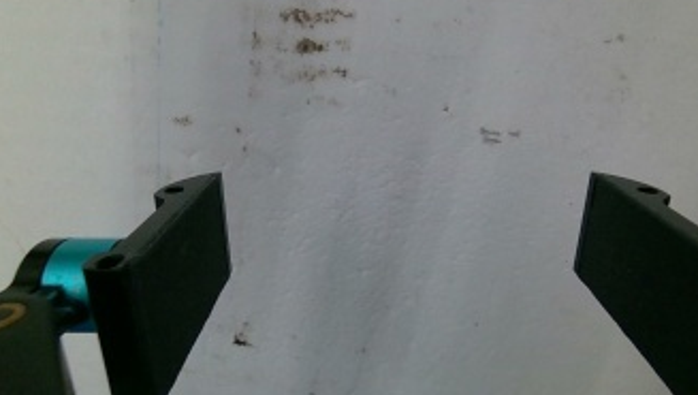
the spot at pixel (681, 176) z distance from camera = 19 centimetres.
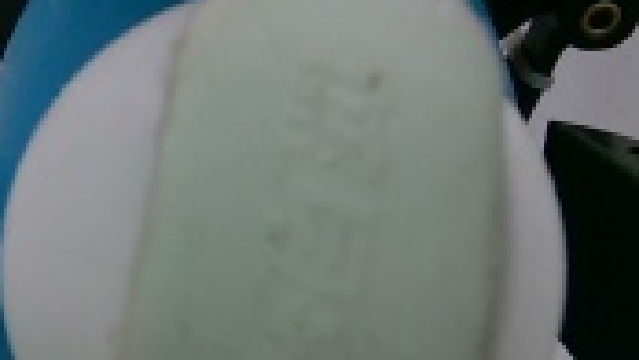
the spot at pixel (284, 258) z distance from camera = 7 centimetres.
